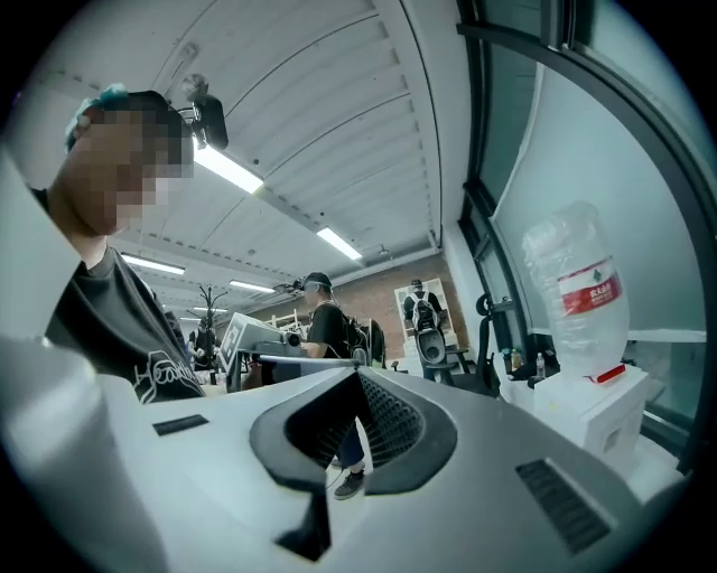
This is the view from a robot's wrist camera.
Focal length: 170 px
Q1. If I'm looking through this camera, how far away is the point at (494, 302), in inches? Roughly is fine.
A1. 84 in.

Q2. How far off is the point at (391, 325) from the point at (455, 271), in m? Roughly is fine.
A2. I get 1.87 m.

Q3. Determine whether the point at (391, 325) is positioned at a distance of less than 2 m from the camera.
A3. No.

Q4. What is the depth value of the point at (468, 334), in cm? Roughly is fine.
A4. Approximately 300 cm.

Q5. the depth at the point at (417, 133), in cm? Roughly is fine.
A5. It's roughly 139 cm from the lens.

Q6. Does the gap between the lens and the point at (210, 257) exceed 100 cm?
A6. Yes.

